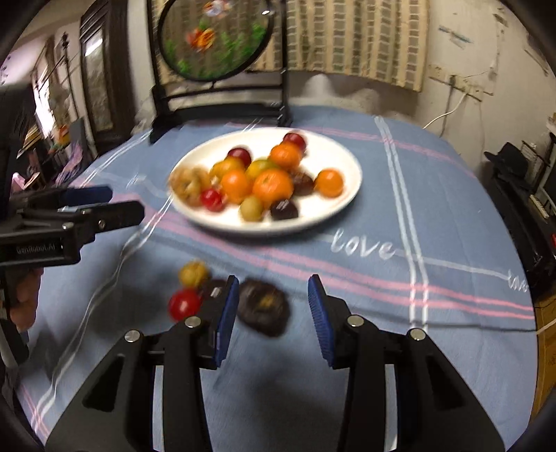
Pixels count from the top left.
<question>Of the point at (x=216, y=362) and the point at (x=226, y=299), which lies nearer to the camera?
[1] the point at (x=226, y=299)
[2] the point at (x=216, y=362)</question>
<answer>2</answer>
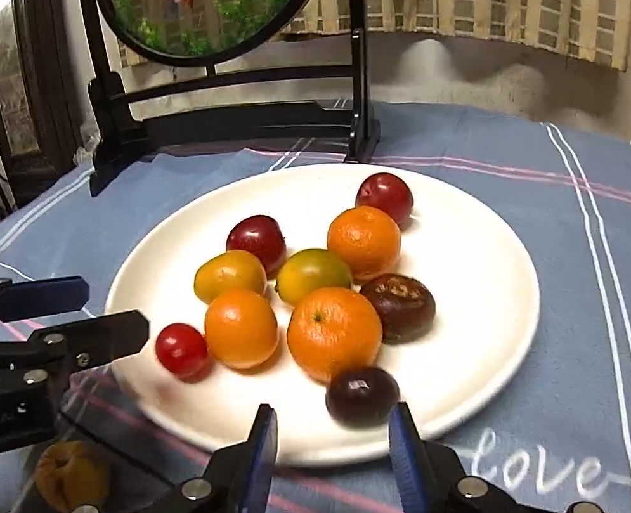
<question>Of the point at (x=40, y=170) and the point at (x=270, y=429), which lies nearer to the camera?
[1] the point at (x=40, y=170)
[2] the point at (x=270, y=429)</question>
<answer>2</answer>
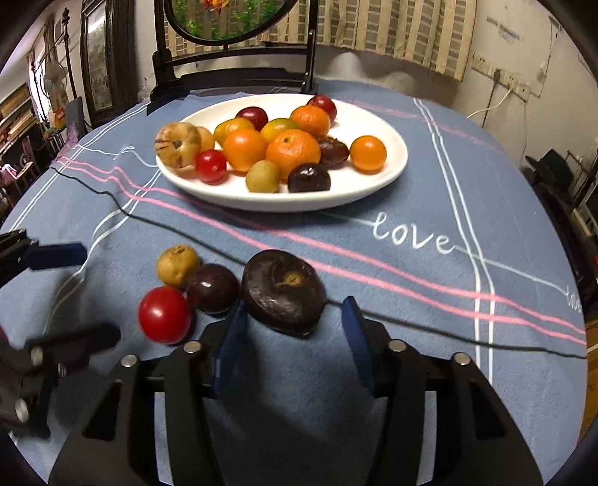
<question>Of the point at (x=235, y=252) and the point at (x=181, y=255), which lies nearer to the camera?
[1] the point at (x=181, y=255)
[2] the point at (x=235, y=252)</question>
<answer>1</answer>
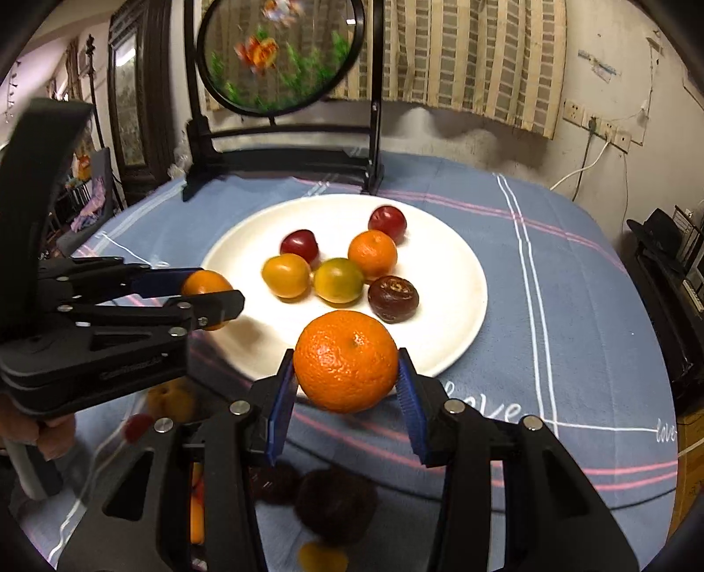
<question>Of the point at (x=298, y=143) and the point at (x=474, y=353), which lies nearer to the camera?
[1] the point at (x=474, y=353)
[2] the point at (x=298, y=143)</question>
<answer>1</answer>
